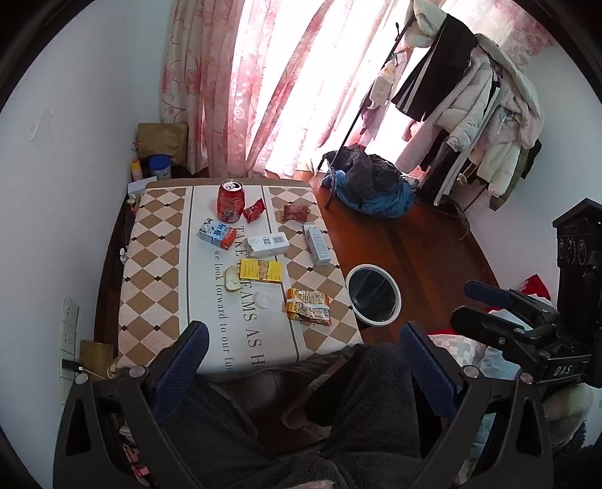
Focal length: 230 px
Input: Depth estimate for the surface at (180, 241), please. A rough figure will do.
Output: Looks like 521 millimetres.
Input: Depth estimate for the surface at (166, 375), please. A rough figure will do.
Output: Looks like 75 millimetres.
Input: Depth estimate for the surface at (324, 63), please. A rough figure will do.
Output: Looks like 828 millimetres.
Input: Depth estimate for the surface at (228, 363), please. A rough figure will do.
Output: Looks like 408 millimetres.
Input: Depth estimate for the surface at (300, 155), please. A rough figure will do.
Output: Looks like 1383 millimetres.
